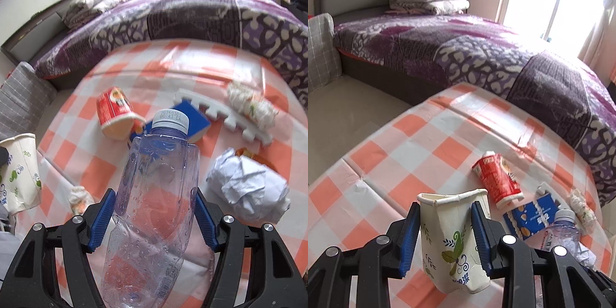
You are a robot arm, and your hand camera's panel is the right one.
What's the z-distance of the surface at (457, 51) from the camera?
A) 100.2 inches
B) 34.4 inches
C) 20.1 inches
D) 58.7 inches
C
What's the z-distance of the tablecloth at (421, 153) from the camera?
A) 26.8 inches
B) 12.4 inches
B
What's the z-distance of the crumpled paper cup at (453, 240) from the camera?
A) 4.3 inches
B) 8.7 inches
A
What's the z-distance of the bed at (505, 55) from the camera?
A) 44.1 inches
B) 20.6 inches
B
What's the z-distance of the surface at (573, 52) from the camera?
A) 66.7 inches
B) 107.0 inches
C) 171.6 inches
A
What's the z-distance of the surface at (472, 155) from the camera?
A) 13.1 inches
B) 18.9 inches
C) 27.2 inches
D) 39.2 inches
A
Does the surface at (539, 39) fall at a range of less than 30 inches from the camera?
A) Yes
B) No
B
